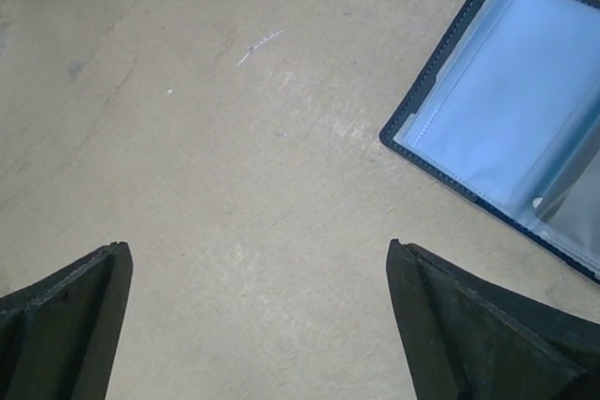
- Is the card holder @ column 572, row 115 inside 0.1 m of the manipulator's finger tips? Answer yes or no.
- no
